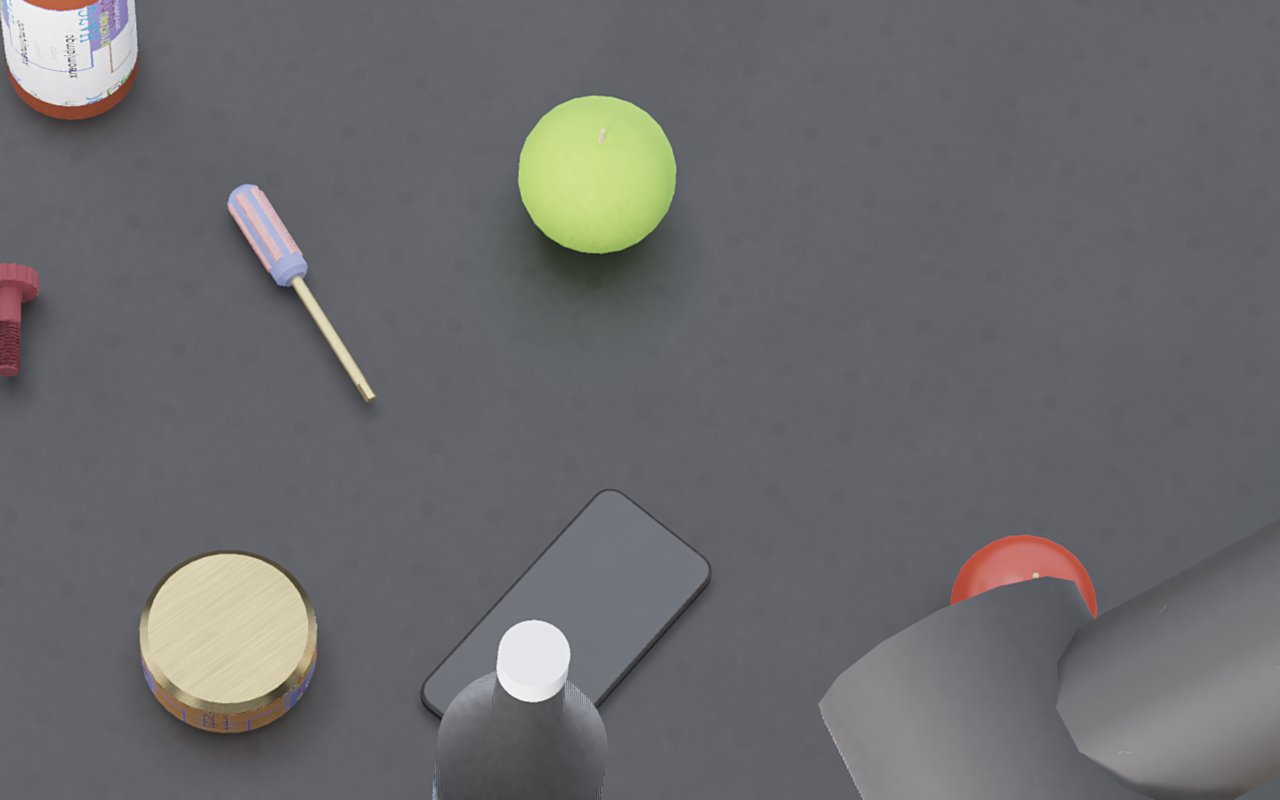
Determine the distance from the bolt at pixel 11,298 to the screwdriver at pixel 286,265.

The bolt at pixel 11,298 and the screwdriver at pixel 286,265 are 0.14 m apart.

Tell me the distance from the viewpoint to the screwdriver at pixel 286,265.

The camera sees the screwdriver at pixel 286,265 at a depth of 2.31 m.

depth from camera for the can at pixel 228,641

The distance from the camera to the can at pixel 228,641 is 2.21 m.

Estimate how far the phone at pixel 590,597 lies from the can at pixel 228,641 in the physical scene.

A straight line from the can at pixel 228,641 to the phone at pixel 590,597 would be 0.18 m long.

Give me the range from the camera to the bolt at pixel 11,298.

The z-distance from the camera to the bolt at pixel 11,298 is 2.29 m.

